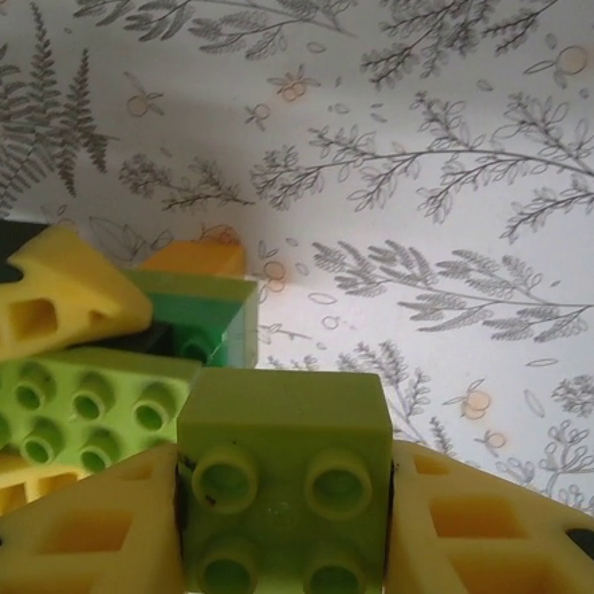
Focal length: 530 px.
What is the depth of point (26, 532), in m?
0.063
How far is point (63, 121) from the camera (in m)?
0.222
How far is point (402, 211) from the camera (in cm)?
20.1
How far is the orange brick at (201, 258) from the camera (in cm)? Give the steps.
Real span ≈ 3.7 cm
Edge pixels: (152, 255), (245, 261)
Span in the image = √((245 - 152)² + (261 - 255)²) = 93 px
Distance from the camera = focal length · real span / span in the image = 530 · 3.7 / 93 = 21.1 cm
